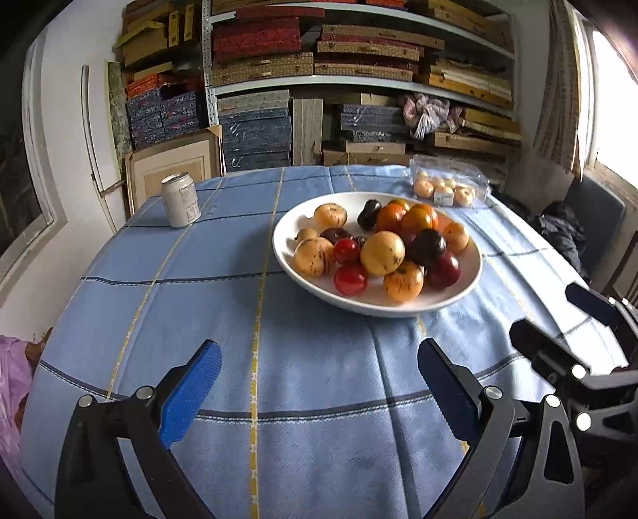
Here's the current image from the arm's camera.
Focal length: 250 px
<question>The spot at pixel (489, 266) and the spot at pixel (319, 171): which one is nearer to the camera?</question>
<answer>The spot at pixel (489, 266)</answer>
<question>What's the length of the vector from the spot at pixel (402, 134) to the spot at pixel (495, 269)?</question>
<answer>47 in</answer>
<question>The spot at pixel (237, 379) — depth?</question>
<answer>7 in</answer>
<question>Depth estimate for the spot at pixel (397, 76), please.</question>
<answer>37 in</answer>
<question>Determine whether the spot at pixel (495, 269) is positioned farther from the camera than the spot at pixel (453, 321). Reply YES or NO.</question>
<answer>YES</answer>
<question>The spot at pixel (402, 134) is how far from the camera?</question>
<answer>46 in</answer>
